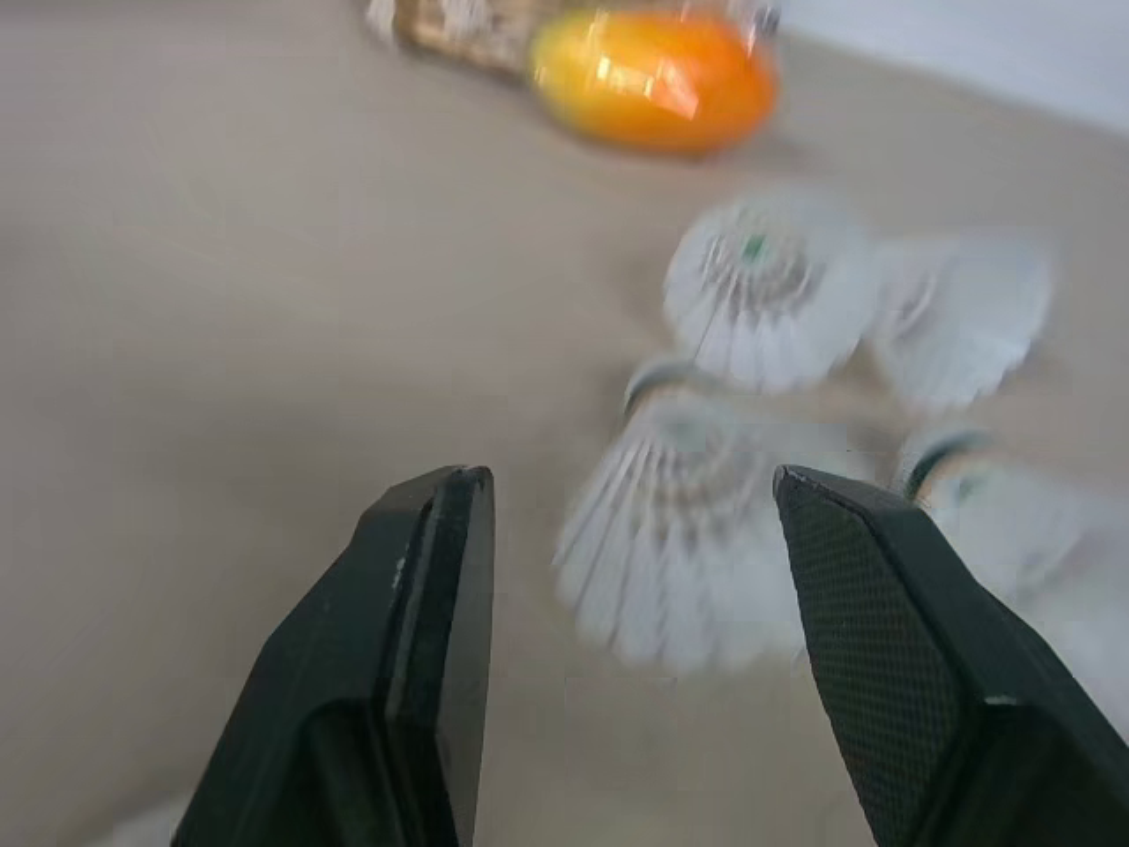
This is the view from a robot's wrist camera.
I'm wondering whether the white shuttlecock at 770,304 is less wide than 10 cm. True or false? true
